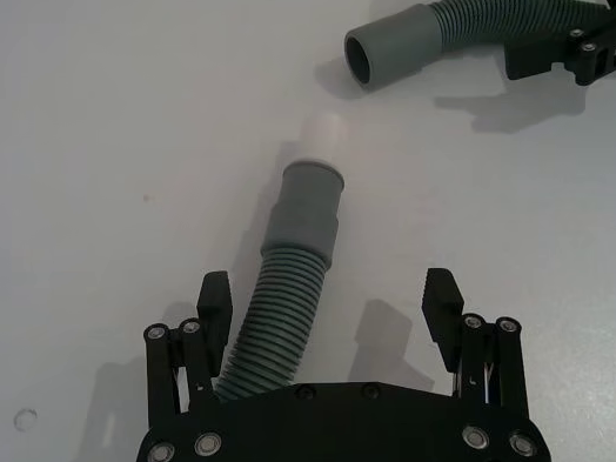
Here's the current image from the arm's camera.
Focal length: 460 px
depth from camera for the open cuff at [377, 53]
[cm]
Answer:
Roughly 19.7 cm from the viewpoint.
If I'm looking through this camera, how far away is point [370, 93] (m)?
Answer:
0.206 m.
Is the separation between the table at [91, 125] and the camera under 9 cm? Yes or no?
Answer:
no
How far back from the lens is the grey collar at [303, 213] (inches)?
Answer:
Somewhere near 5.5 in.
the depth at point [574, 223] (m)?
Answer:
I'd say 0.188 m.
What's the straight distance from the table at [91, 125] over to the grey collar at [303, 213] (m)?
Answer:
~0.093 m
